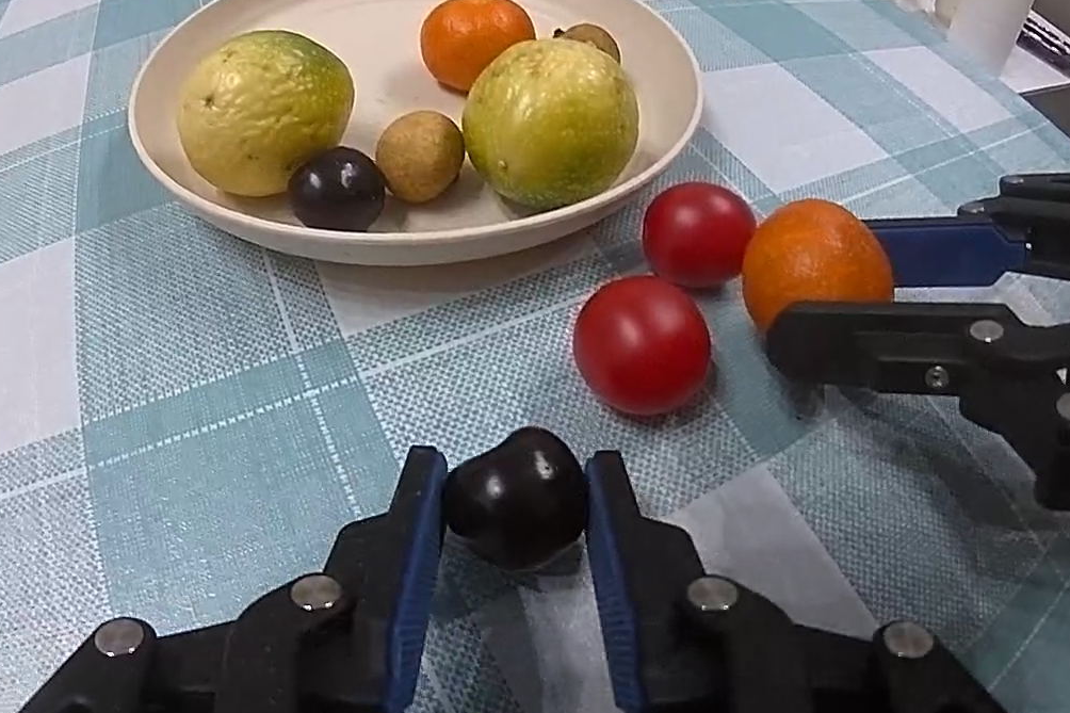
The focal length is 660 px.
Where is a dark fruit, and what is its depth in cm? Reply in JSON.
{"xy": [339, 184], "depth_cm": 16.5}
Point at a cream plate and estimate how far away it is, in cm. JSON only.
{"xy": [362, 6], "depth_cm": 26.7}
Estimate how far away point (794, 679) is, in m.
0.061
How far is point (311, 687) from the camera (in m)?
0.066
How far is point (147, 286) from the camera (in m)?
0.168
